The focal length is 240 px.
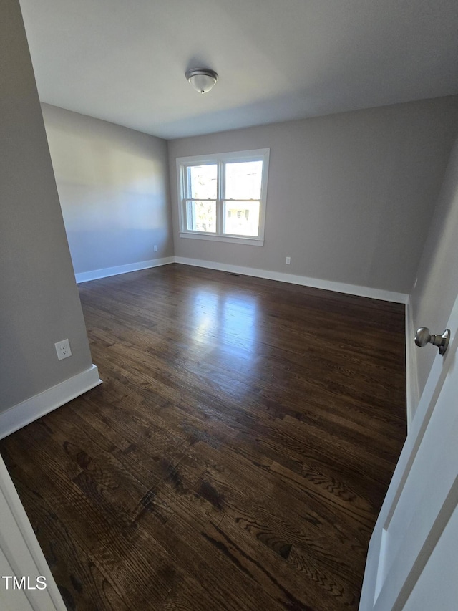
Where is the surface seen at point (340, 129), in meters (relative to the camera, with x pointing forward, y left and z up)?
(3.32, -1.51, 2.39)

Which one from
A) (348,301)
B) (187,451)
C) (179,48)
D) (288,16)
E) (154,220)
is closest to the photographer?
(187,451)

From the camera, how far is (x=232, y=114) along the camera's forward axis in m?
3.39

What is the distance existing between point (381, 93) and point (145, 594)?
4264 mm

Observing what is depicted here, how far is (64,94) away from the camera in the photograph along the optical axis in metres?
2.92

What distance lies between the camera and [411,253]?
3.26 m

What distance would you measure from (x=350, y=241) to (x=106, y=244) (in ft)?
13.3

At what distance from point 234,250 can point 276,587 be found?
441 cm

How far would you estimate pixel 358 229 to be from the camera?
11.6 feet

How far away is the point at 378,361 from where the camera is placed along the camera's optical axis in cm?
215

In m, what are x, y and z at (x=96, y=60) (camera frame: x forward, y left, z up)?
(2.20, 1.19, 2.20)

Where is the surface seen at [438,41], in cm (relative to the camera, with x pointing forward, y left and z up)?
(183, -157, 198)

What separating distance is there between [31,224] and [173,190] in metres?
4.37

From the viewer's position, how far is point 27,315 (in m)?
1.39

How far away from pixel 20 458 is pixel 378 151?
4.53 meters

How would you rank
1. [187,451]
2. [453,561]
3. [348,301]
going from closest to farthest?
[453,561]
[187,451]
[348,301]

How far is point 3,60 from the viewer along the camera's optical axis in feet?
3.68

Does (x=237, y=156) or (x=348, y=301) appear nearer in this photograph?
(x=348, y=301)

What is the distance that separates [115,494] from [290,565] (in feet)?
2.57

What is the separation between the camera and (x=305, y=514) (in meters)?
1.06

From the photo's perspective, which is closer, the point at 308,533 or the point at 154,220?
the point at 308,533

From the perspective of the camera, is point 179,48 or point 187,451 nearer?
point 187,451

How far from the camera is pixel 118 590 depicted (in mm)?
840
